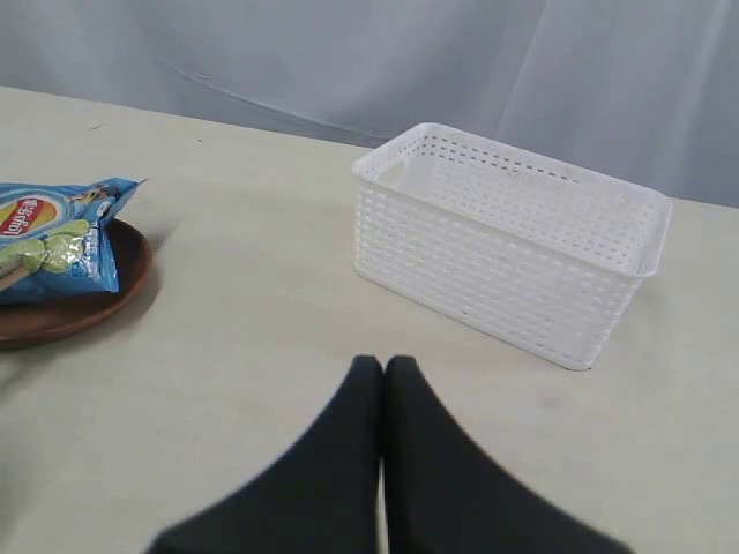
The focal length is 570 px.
Query: Quick one: is the basket under 8 cm wide? True or false?
Result: false
